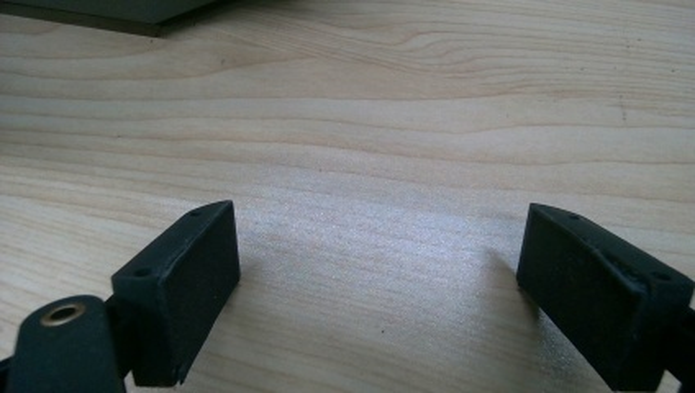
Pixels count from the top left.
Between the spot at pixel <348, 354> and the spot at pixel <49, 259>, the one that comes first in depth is the spot at pixel <348, 354>.
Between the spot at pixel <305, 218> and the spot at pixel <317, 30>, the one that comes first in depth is the spot at pixel <305, 218>.
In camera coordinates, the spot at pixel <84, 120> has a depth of 18.3 cm.
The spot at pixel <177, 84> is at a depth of 19.0 cm.
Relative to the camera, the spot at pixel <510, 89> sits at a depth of 17.4 cm.
